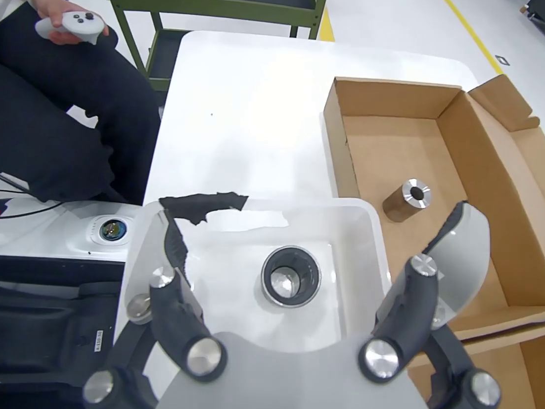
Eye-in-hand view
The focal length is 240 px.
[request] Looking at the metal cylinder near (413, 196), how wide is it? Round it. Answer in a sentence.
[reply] In reality, the metal cylinder near (413, 196) is 3 centimeters wide.
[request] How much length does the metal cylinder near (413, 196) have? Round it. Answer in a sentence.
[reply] The longest side of the metal cylinder near (413, 196) is approximately 6 centimeters.
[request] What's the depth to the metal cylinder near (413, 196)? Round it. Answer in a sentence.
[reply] From the lens, the metal cylinder near (413, 196) is about 28 centimeters away.
